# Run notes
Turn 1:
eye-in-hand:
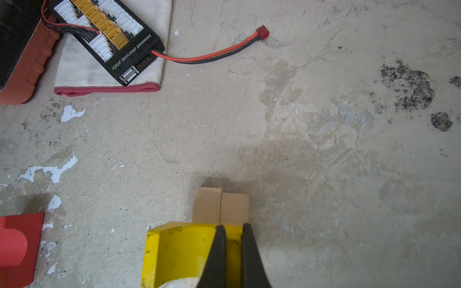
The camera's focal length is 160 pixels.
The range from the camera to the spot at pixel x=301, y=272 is 5.4 inches.
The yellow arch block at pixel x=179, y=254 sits 3.9 inches from the camera.
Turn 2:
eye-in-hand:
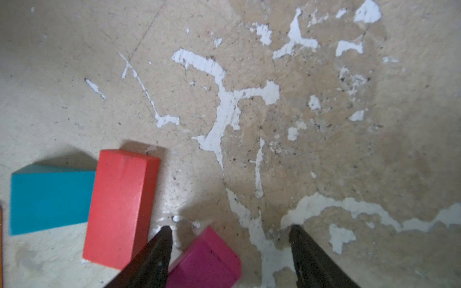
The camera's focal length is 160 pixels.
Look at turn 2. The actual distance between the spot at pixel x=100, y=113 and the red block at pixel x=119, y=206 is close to 2.4 inches.
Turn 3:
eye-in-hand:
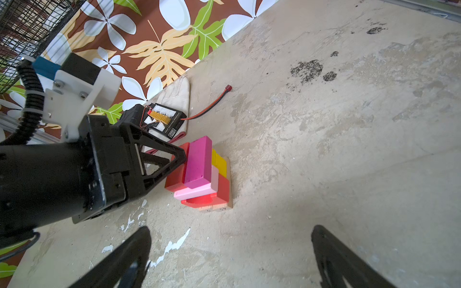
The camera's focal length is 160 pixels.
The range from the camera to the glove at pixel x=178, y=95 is 18.7 inches.
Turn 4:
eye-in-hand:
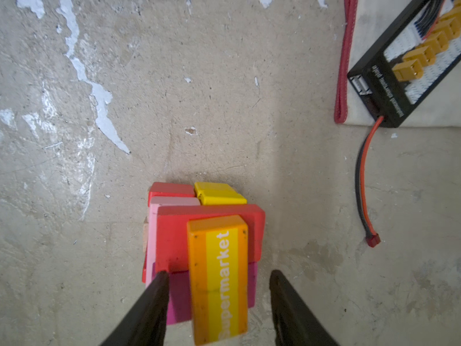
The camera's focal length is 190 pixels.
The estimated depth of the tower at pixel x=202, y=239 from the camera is 3.5 inches.
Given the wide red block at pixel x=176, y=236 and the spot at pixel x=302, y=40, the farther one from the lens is the spot at pixel x=302, y=40.
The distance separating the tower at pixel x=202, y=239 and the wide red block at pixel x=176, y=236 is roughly 0.7 inches.
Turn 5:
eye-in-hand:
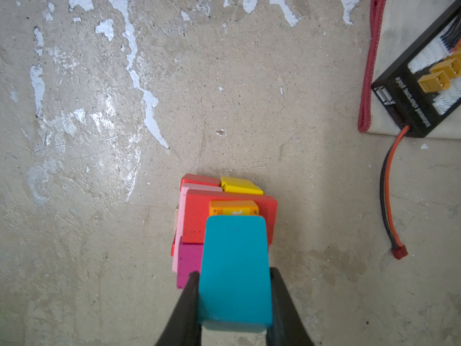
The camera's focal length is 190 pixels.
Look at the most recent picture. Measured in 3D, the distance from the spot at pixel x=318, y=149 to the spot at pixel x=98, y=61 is 8.7 inches.
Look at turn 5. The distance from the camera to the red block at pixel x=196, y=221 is 4.8 inches.
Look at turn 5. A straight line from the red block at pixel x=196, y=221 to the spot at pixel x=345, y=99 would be 7.3 inches long.
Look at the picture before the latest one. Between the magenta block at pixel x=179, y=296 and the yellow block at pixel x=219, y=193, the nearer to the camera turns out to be the magenta block.
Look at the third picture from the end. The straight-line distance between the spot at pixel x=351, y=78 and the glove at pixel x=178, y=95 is 16.0 inches.
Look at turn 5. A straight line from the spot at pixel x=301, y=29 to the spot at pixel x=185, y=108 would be 5.2 inches long.
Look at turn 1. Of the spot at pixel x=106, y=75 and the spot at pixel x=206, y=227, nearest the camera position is the spot at pixel x=206, y=227.
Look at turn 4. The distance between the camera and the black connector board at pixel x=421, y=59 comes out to 7.0 inches.
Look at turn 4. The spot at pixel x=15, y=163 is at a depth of 5.2 inches.
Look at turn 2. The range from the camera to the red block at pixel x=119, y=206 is 3.6 inches.
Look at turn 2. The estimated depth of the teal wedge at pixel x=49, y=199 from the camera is 3.6 inches.
